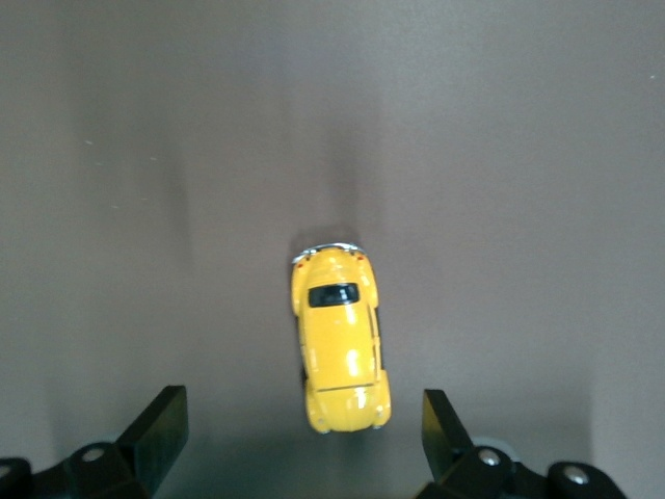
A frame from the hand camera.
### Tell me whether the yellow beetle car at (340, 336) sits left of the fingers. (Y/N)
N

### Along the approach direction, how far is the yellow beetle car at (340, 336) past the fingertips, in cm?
The yellow beetle car at (340, 336): 3.8cm.

